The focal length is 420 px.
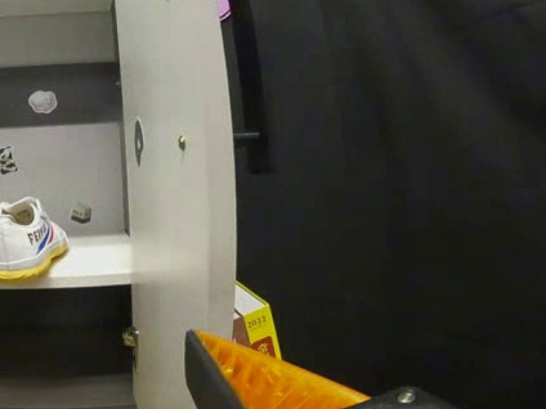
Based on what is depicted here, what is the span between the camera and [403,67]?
35.98 inches

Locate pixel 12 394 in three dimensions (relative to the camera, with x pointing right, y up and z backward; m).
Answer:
(-0.297, -0.305, -0.414)

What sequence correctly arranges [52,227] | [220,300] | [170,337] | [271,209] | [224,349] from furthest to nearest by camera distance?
1. [271,209]
2. [52,227]
3. [170,337]
4. [220,300]
5. [224,349]

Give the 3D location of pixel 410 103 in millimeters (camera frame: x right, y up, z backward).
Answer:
(345, 239, -919)

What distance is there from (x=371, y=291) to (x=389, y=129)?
443 millimetres

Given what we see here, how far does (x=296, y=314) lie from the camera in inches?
42.40

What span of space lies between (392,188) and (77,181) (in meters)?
0.719

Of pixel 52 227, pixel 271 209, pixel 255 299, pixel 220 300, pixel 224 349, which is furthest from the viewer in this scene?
pixel 271 209

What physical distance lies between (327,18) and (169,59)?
98.0cm

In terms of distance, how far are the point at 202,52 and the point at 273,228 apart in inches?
32.93

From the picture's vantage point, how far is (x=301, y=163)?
1031 millimetres

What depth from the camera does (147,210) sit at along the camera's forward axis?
1.120 ft

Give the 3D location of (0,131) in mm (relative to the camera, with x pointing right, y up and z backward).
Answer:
(-467, 140, -588)

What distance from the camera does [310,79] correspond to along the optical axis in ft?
3.384

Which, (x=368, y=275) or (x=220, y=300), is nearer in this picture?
(x=220, y=300)

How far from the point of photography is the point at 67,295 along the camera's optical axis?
668mm

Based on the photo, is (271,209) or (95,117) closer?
(95,117)

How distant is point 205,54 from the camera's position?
19.1cm

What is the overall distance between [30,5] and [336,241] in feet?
3.092

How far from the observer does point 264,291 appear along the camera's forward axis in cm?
102.4

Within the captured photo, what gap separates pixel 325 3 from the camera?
1.054 meters

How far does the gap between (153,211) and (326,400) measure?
243 millimetres

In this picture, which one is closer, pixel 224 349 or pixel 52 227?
pixel 224 349
